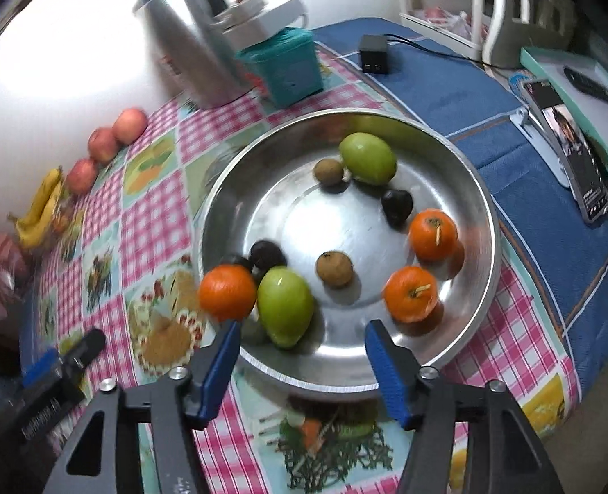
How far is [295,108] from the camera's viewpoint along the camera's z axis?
0.27 m

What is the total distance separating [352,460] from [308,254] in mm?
160

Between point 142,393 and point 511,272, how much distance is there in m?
0.23

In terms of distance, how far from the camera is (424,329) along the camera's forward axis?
151mm

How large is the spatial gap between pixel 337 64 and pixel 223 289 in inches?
13.43

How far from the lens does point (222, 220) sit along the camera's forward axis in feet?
0.68

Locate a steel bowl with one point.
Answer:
[482,208]

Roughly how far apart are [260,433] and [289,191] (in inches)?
8.08

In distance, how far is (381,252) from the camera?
0.18 metres

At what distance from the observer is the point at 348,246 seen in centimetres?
19.3

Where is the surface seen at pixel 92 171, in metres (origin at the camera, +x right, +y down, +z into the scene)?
(-0.429, -0.162, 0.361)

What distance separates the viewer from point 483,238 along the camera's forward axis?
0.14 metres

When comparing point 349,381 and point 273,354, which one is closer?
point 349,381

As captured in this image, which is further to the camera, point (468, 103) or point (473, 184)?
point (468, 103)

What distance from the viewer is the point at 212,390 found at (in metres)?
0.07

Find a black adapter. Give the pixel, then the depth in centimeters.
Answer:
(374, 54), 23.8 centimeters

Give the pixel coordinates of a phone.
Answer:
[568,150]

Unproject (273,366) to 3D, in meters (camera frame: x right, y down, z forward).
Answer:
(-0.020, 0.077, 0.147)

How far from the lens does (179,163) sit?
0.29 metres

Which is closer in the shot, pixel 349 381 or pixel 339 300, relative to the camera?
pixel 349 381
